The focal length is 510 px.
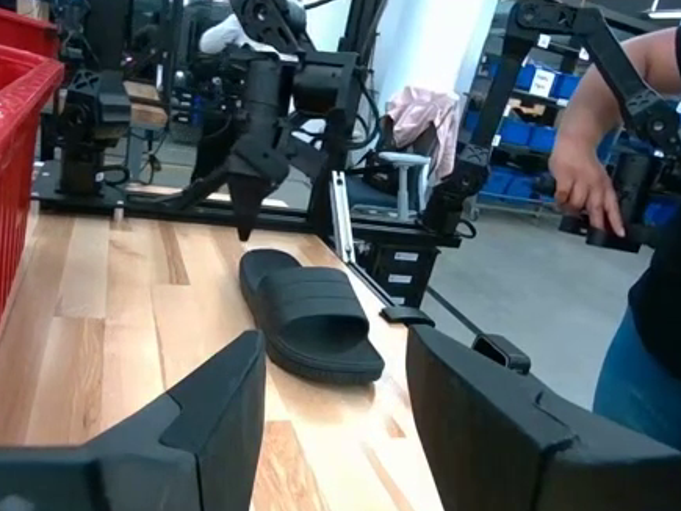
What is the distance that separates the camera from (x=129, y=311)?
1.559 ft

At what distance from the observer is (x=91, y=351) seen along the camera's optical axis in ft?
1.307

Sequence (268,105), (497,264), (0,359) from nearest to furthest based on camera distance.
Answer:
(0,359) < (268,105) < (497,264)

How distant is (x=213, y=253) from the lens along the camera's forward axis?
0.664 m

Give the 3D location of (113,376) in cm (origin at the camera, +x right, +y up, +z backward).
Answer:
(-17.6, -9.4, -37.6)

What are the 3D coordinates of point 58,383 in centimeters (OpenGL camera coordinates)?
(-20.8, -9.4, -35.4)

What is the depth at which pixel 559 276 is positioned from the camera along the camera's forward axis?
14.074ft

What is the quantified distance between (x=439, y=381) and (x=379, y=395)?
0.373m

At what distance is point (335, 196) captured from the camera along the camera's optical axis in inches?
31.26

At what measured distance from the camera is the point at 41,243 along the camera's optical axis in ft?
1.853

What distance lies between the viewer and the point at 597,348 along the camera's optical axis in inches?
119.84

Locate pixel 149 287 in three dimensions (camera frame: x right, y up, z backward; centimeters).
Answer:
(-20.7, -3.5, -53.1)

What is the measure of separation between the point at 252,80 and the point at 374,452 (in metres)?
0.415

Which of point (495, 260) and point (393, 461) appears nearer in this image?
point (393, 461)

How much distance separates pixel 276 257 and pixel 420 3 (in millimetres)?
3474

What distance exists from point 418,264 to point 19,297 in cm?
67.1

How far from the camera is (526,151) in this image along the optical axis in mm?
5825

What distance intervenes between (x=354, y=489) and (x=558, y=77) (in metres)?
6.215

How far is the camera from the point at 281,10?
0.554 metres

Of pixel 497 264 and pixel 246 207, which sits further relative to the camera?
pixel 497 264

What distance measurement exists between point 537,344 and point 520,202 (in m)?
3.255

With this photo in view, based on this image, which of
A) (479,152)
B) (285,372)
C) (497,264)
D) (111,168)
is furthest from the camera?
(497,264)

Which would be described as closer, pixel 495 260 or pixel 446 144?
pixel 446 144
